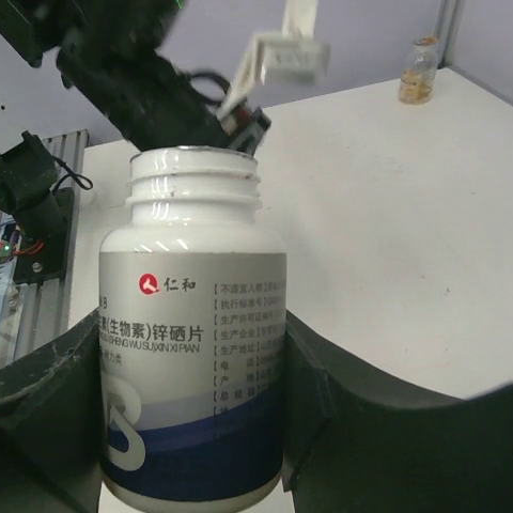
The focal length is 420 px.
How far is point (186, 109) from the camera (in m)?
0.270
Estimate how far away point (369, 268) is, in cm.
46.5
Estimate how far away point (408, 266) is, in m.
0.459
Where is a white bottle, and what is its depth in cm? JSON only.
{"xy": [191, 312], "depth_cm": 9.1}
